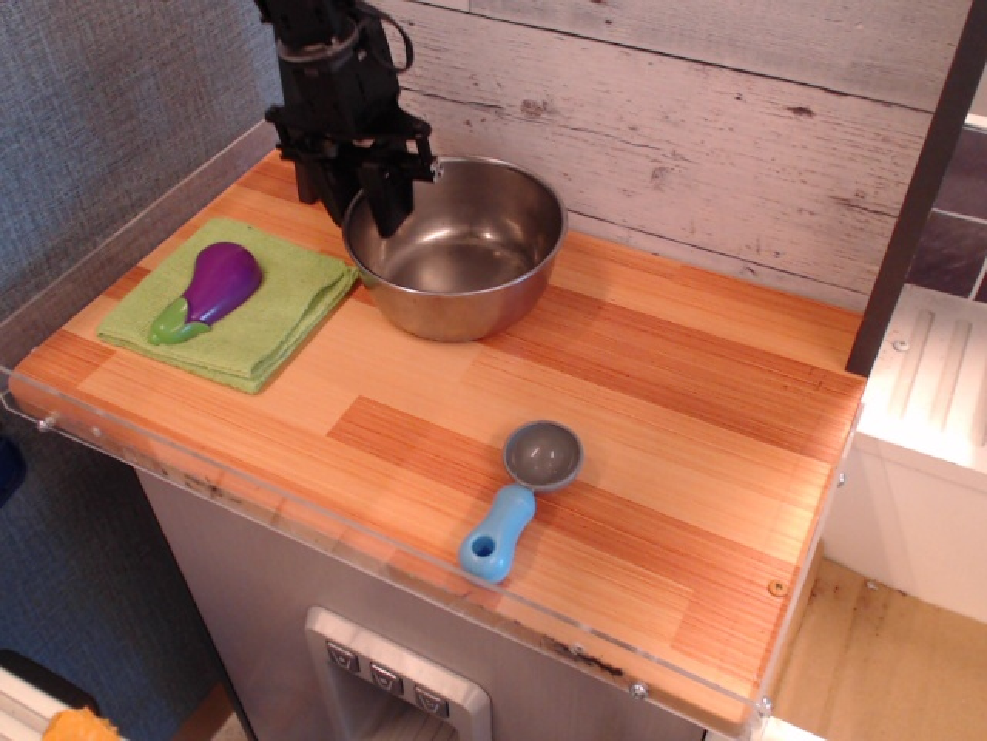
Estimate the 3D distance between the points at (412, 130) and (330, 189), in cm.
7.1
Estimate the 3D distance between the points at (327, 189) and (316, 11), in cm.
10.2
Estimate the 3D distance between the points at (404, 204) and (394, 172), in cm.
3.4
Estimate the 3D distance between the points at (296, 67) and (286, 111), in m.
0.04
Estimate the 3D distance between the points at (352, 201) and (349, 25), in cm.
10.5
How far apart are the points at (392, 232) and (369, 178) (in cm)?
3.6
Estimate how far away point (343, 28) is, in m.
0.45
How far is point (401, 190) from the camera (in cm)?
50.7
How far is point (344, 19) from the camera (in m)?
0.45
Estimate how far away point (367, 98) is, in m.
0.47
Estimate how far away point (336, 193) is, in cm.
51.2
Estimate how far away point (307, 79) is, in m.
0.45
